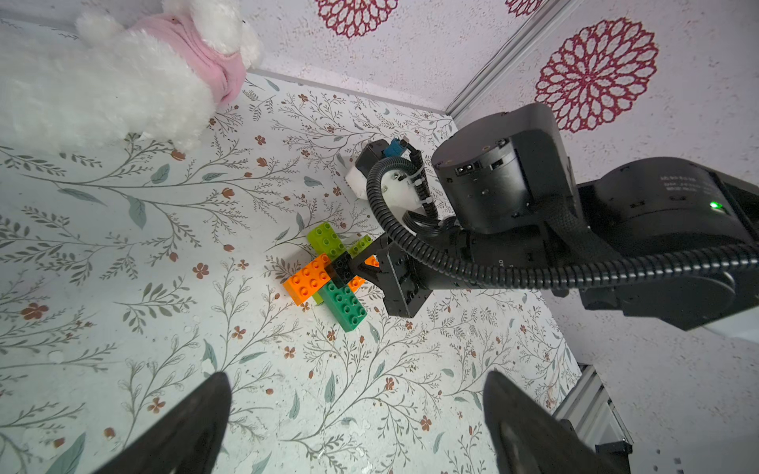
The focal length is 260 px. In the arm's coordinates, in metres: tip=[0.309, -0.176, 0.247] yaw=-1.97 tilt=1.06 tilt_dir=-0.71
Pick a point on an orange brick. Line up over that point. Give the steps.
Orange brick: at (304, 283)
Going straight down, the gripper lands at: (249, 391)
Gap right in the picture ≈ 0.039 m
Gap up in the picture ≈ 0.109 m
Picture right, in the arm's axes = (cos(yaw), sin(yaw)) = (cos(-1.97), sin(-1.97)) = (-0.389, -0.921)
Picture up, in the arm's axes = (-sin(yaw), cos(yaw)) = (0.921, -0.389)
Move = gap right × picture right + gap up × picture up = 0.039 × (-0.389, -0.921) + 0.109 × (0.921, -0.389) = (0.085, -0.078) m
Target = tip + move = (0.309, -0.176) + (0.085, -0.078) = (0.394, -0.254) m
Distance to move = √(0.085² + (-0.078)²) = 0.115 m
Lined up to begin with (within 0.02 m)? 0.115 ≥ 0.02, so no
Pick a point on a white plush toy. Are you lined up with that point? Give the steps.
White plush toy: at (154, 74)
Going straight down, the gripper lands at: (249, 391)
Gap right in the picture ≈ -0.154 m
Gap up in the picture ≈ 0.257 m
Picture right, in the arm's axes = (cos(yaw), sin(yaw)) = (cos(-1.97), sin(-1.97)) = (-0.389, -0.921)
Picture up, in the arm's axes = (-sin(yaw), cos(yaw)) = (0.921, -0.389)
Move = gap right × picture right + gap up × picture up = -0.154 × (-0.389, -0.921) + 0.257 × (0.921, -0.389) = (0.297, 0.042) m
Target = tip + move = (0.309, -0.176) + (0.297, 0.042) = (0.606, -0.134) m
Distance to move = √(0.297² + 0.042²) = 0.300 m
Lined up (within 0.02 m)? 0.300 ≥ 0.02, so no
